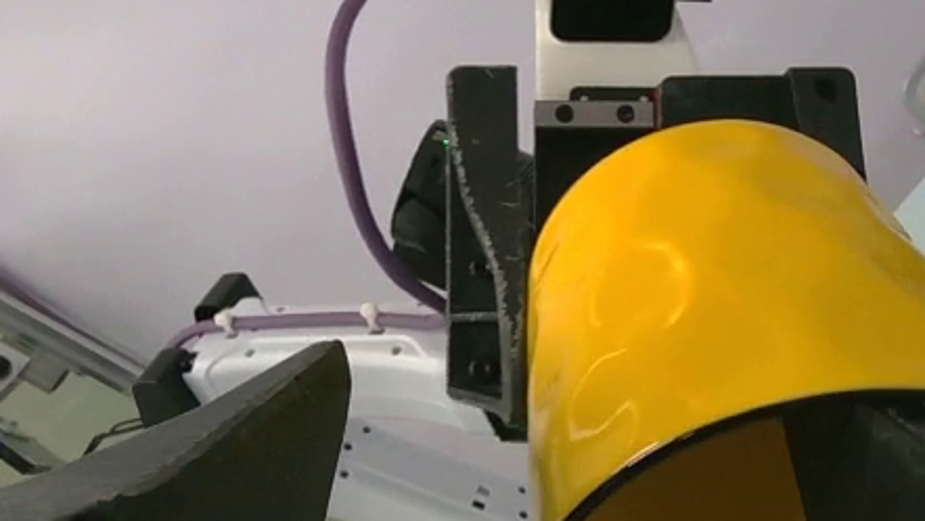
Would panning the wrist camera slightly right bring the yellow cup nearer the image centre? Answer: yes
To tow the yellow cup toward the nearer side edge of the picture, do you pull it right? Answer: yes
